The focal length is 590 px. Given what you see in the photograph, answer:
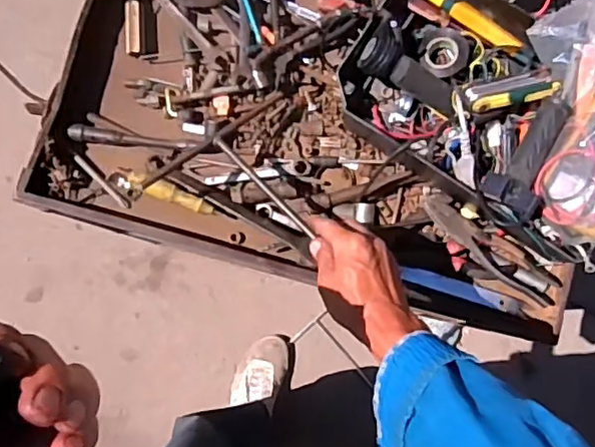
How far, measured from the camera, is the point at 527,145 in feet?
2.08

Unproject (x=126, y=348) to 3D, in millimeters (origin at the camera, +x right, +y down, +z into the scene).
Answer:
(-378, 282, 1386)

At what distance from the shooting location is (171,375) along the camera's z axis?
1.36m

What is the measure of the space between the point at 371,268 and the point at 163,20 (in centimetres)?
41.8

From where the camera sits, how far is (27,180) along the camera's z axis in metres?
0.69

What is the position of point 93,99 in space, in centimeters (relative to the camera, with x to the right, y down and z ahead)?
(-23.1, -14.1, 73.0)

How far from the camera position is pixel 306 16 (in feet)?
2.45

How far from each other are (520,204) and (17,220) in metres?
1.15

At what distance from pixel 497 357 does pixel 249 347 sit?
56.3cm

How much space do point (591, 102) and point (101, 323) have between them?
1.14 m

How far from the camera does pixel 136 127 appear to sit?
2.404ft

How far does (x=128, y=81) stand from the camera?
73.8 centimetres

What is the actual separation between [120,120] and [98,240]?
71.6 centimetres

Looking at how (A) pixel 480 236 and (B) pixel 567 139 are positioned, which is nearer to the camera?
(B) pixel 567 139

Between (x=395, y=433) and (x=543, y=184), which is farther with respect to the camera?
(x=543, y=184)

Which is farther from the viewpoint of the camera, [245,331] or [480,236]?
[245,331]

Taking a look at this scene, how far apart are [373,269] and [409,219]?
20.3cm

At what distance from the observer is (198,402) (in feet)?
4.39

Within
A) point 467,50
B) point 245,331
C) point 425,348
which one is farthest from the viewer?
point 245,331

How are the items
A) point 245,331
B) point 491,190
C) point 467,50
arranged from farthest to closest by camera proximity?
point 245,331
point 467,50
point 491,190

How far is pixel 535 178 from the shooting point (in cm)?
63.3

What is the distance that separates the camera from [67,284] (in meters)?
1.40

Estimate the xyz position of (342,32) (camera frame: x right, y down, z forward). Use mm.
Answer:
(57, -234, 740)
